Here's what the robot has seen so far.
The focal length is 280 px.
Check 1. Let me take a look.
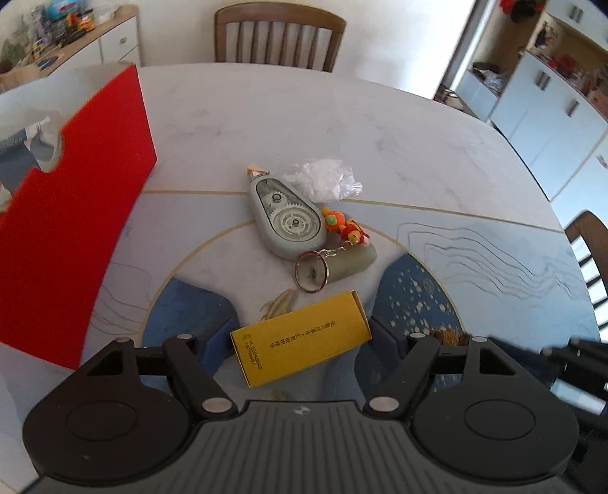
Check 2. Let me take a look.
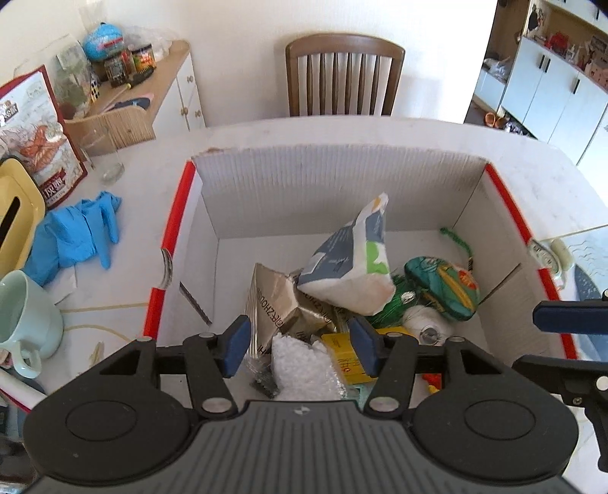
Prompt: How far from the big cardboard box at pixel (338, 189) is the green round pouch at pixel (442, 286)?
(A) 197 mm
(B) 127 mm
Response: (B) 127 mm

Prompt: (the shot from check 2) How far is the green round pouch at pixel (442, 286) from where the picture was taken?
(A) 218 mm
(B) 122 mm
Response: (A) 218 mm

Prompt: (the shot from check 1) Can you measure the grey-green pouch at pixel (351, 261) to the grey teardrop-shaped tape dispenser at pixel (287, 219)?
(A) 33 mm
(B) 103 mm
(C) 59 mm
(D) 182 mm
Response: (C) 59 mm

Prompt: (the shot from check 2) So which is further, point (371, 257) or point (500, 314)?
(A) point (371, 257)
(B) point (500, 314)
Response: (B) point (500, 314)

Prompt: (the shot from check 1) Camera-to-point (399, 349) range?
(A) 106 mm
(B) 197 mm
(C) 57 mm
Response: (A) 106 mm

